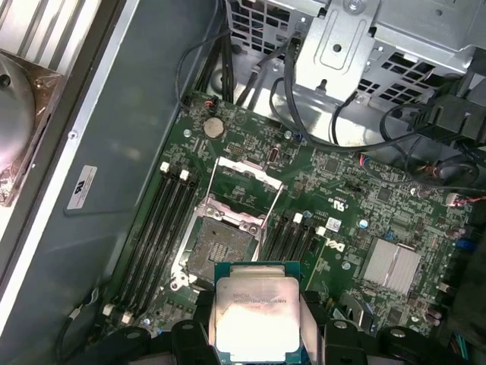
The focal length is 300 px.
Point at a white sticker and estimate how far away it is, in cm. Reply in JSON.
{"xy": [82, 188], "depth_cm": 19.4}
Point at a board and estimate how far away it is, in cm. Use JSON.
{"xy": [364, 206], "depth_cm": 29.5}
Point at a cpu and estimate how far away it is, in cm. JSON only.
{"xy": [254, 315], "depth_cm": 15.6}
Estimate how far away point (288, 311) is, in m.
0.16
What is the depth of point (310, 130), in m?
0.31
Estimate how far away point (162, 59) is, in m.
0.23
